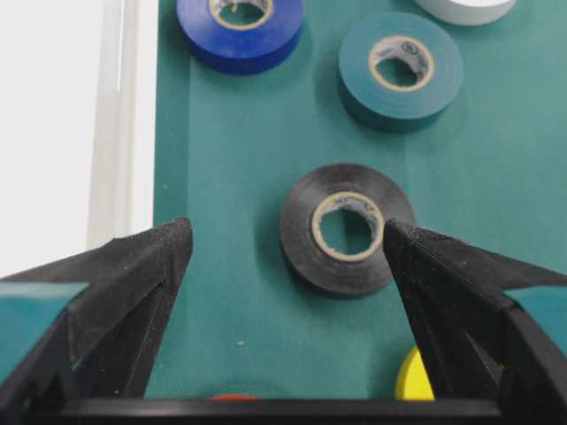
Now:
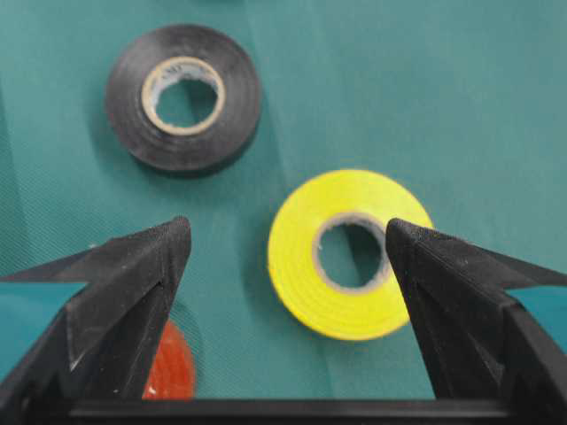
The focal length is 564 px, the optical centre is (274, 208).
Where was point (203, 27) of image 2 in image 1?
[373, 171]
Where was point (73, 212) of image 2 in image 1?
[228, 309]
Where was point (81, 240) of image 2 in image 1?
[231, 336]
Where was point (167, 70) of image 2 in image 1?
[336, 201]
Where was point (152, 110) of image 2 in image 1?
[319, 233]
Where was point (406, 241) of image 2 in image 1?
on the gripper
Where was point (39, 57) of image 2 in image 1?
[222, 167]
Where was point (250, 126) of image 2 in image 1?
hidden
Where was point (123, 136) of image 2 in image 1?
[290, 252]
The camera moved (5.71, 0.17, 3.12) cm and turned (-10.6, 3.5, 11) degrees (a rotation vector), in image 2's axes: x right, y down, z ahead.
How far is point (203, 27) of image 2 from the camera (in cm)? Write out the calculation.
Same point in image 1: (373, 171)
Lens distortion: small
Without the rotation = (373, 171) rotated by (10.6, -3.5, -11) degrees = (321, 49)
Parallax in x = 321 - 203 = 118 px
Pixels from centre = 321 - 274 = 47 px
Depth = (focal length * move right - pixels from centre * move ahead) / parallax = (564 * 5.71 - 47 * 3.12) / 118 = (3220.44 - 146.64) / 118 = 3073.8 / 118 = 26.0 cm
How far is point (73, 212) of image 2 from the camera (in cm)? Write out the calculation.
Same point in image 1: (228, 309)
Lens distortion: small
Without the rotation = (228, 309) rotated by (10.6, -3.5, -11) degrees = (204, 215)
Parallax in x = 204 - 73 = 131 px
Pixels from centre = 204 - 274 = -70 px
Depth = (focal length * move right - pixels from centre * move ahead) / parallax = (564 * 5.71 - (-70) * 3.12) / 131 = (3220.44 - (-218.4)) / 131 = 3438.84 / 131 = 26.3 cm
